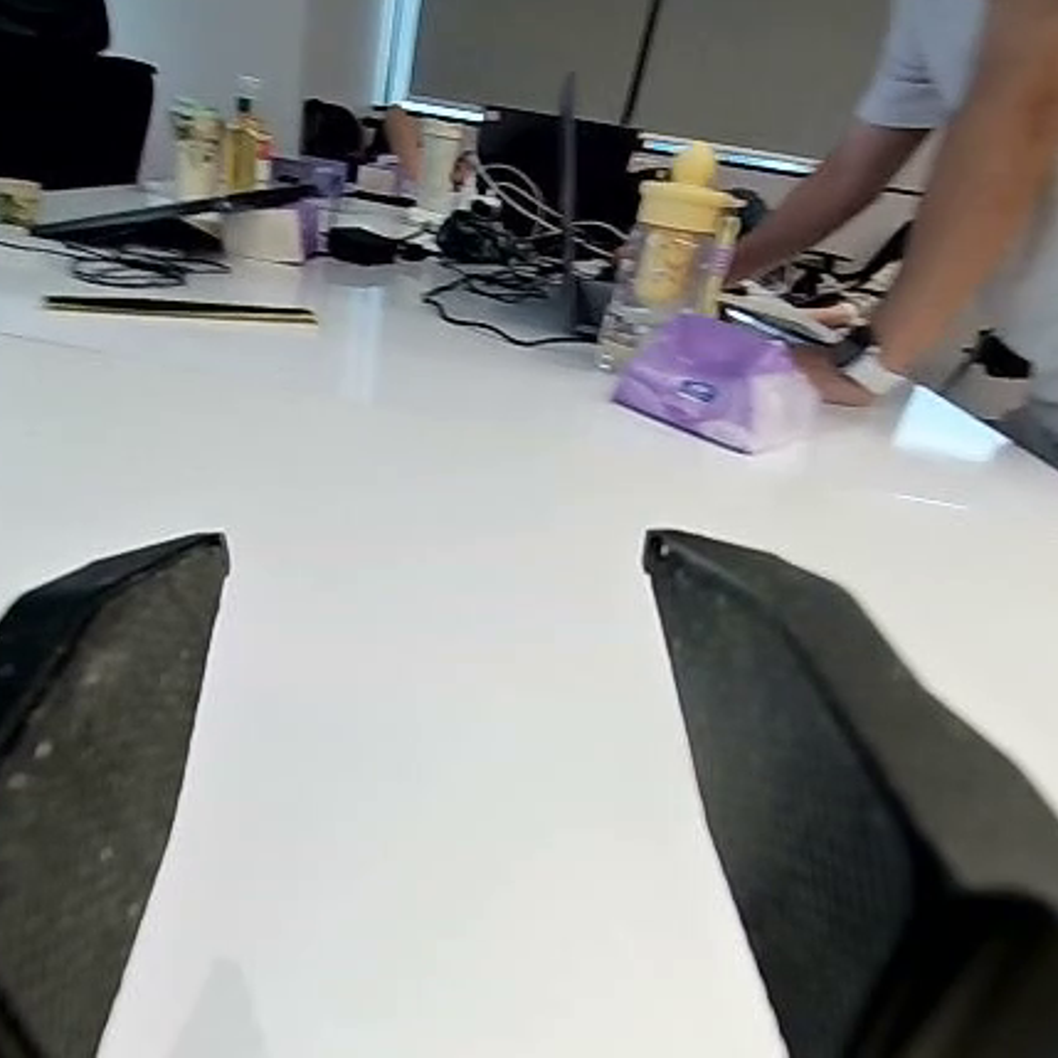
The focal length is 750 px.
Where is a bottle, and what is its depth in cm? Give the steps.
Location: (676, 257)
Opposite edges: (626, 248), (719, 275)
Size in pixels = sqrt((719 - 626)^2 + (275 - 248)^2) = 97 px
True size: about 7.5 cm
Distance from the camera = focal length * true size / size in pixels = 750 * 7.5 / 97 = 58.0 cm
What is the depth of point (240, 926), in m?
0.157
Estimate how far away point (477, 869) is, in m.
0.177
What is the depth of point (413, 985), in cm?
15.1
